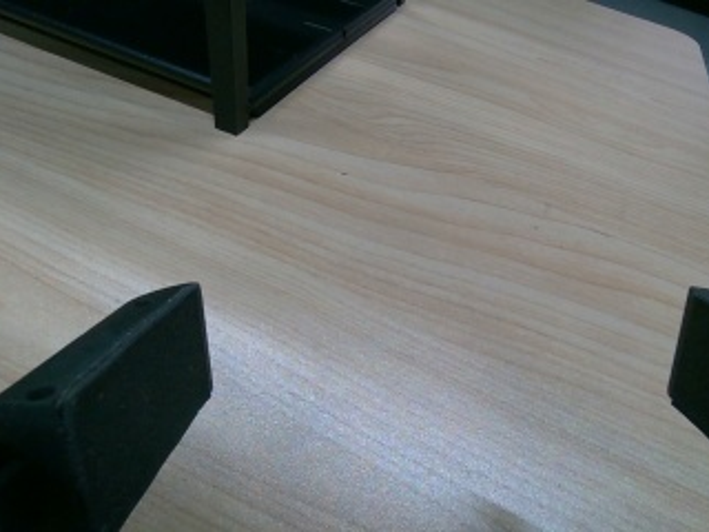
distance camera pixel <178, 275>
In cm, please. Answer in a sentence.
The z-distance from the camera to pixel <178, 275> is 12.1 cm.

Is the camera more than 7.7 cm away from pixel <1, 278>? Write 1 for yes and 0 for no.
1

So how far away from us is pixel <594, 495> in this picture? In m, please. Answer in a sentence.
The z-distance from the camera to pixel <594, 495> is 0.093 m.

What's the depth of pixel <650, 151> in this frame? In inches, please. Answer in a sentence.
Looking through the camera, pixel <650, 151> is about 7.7 in away.

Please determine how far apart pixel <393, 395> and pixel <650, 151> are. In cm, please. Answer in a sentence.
Taking depth into account, pixel <393, 395> and pixel <650, 151> are 16.7 cm apart.

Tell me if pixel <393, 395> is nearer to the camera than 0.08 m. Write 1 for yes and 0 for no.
0

